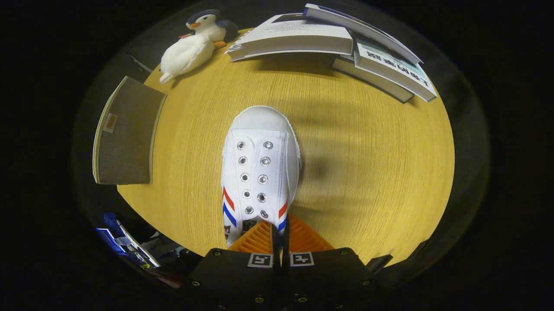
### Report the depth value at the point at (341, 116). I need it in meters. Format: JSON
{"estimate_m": 0.197}

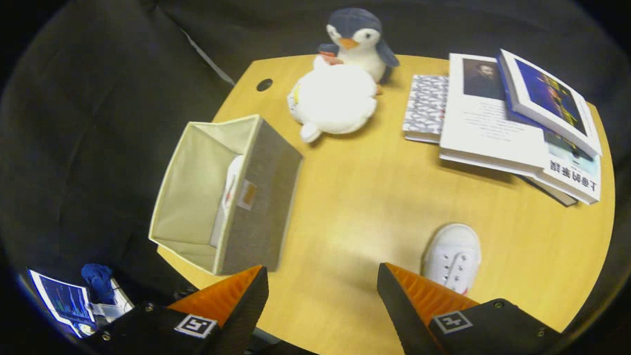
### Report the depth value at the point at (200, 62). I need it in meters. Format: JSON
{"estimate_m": 0.844}

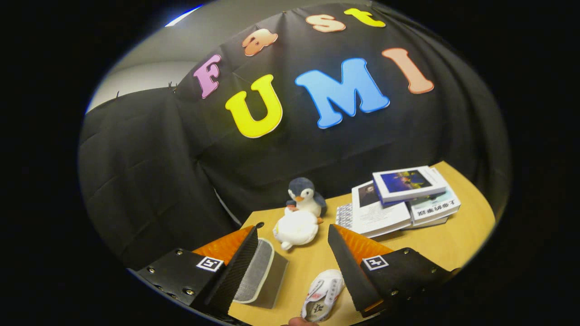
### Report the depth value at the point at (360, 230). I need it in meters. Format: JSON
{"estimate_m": 0.344}

